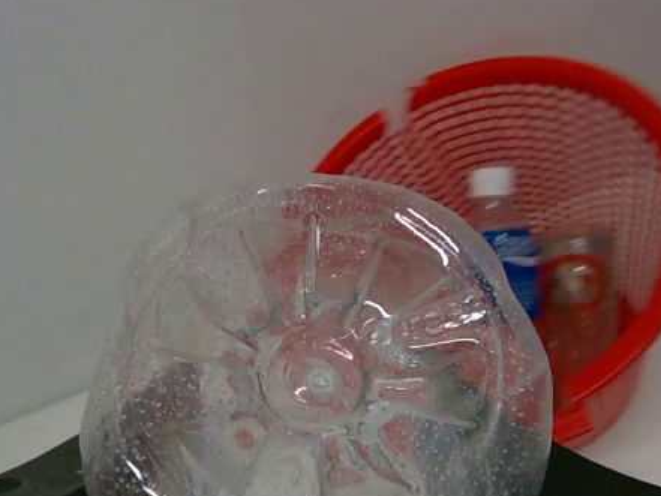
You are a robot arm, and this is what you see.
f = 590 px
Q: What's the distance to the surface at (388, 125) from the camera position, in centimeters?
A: 42.4 cm
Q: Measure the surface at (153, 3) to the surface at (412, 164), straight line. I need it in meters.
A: 0.206 m
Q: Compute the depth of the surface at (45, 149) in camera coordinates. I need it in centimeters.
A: 43.7 cm
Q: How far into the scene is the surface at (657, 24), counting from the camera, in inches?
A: 16.5 in
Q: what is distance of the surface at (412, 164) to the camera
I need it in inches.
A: 17.4 in
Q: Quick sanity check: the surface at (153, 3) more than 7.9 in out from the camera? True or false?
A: true
